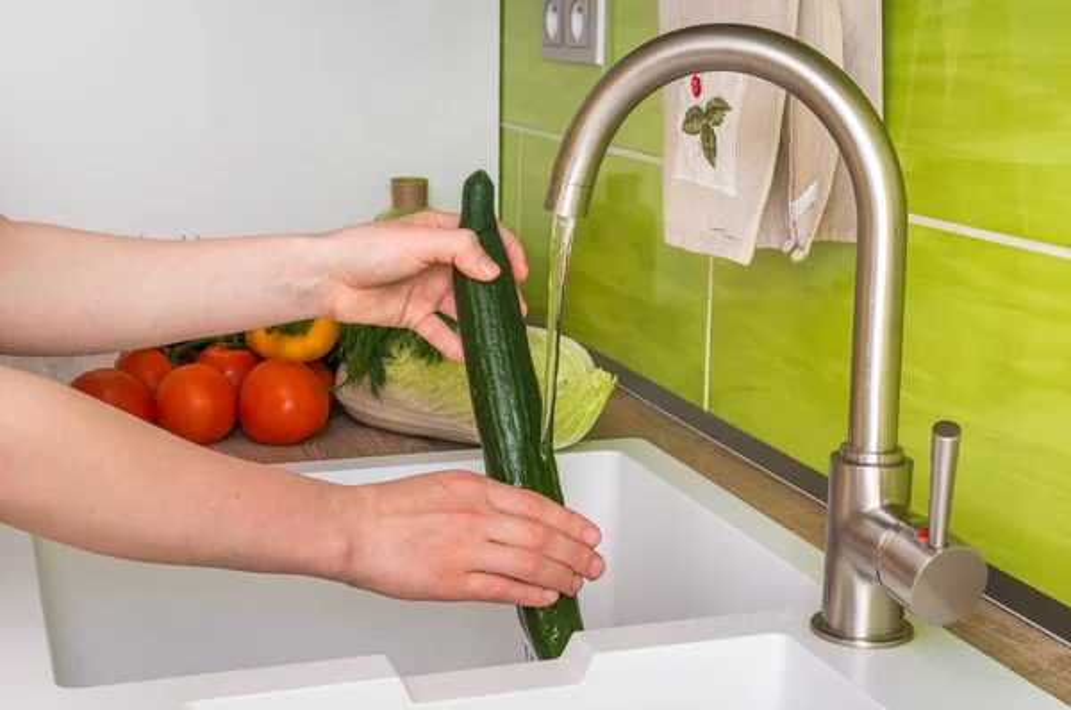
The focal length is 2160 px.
(1) Which lies at a shorter distance from the camera: the cucumber at pixel (507, 395) or the green leafy vegetable at pixel (443, 388)?
Solution: cucumber
(2) Okay, the stainless steel faucet at pixel (871, 448) versus the red tomato at pixel (282, 402): which one's closer to the camera?
Solution: stainless steel faucet
(3) how far away is the yellow bell pepper from the camera in this shot
I need it in m. Digits only.
Solution: 1.85
(4) Which of pixel (275, 396) and pixel (250, 500) is the camera farther from?
Solution: pixel (275, 396)
(5) Of pixel (939, 27) and pixel (438, 157), which is a longer way from the camera?
Solution: pixel (438, 157)
